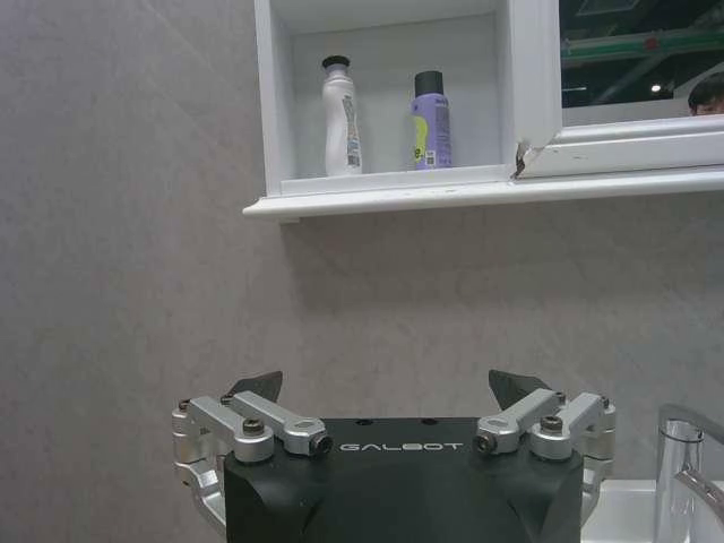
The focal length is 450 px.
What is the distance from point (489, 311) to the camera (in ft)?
1.483

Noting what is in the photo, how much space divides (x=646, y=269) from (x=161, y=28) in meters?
0.549

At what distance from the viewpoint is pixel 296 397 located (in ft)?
1.582

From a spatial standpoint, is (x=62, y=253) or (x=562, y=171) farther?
(x=62, y=253)

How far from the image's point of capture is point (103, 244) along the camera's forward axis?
0.496 metres

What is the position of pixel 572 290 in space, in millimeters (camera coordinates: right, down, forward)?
(208, 14, 440)

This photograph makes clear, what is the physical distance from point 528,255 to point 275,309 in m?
0.265

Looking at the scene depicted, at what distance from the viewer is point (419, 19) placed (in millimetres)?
428

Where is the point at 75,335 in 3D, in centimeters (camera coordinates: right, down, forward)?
(-32.8, 6.8, 50.9)

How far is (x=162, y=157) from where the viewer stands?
0.479 meters

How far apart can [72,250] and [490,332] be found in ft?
1.525

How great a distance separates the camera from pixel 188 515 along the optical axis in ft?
1.670

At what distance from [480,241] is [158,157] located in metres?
0.350

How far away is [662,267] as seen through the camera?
0.428 meters

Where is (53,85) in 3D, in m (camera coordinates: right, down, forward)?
(-0.337, -0.208, 0.488)

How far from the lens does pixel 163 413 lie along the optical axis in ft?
1.659

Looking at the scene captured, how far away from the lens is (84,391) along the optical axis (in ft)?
1.685

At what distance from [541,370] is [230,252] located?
0.345 meters

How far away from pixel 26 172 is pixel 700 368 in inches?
29.10
